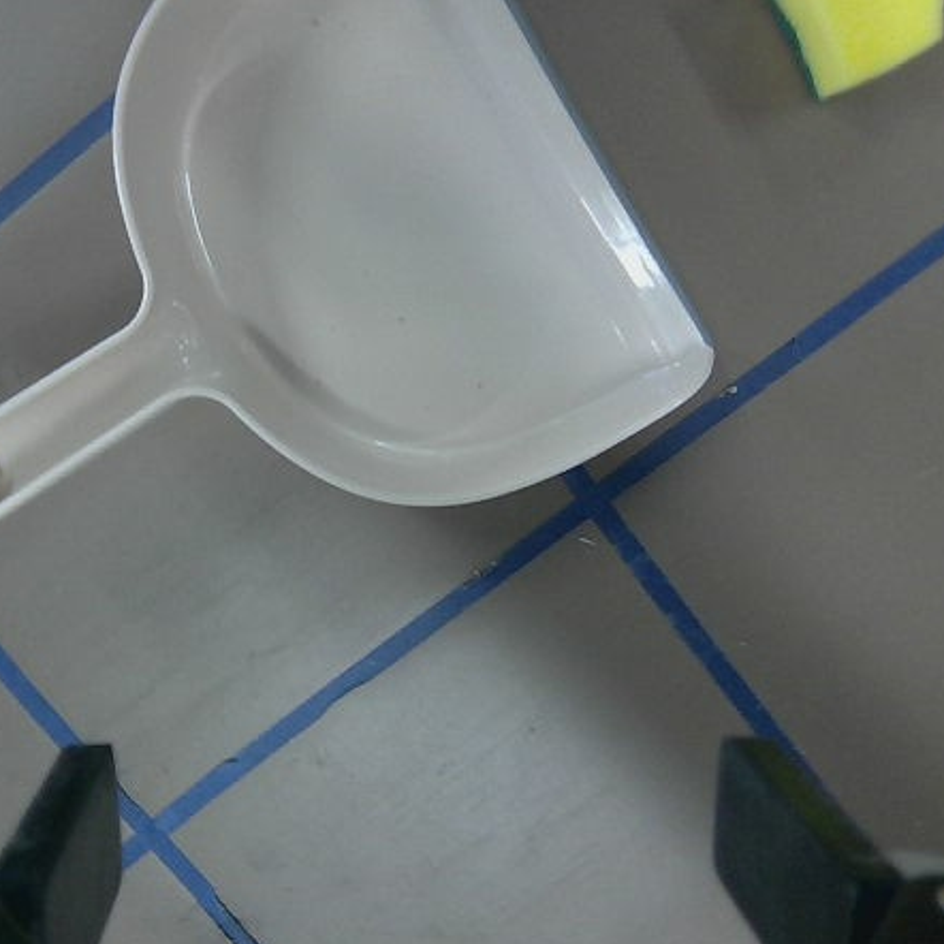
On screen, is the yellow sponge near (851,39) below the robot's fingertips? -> no
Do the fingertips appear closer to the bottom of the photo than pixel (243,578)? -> yes
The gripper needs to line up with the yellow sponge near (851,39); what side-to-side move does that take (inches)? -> right: 6.3 inches
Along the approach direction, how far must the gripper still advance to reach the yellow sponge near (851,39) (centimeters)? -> 23.0 centimeters
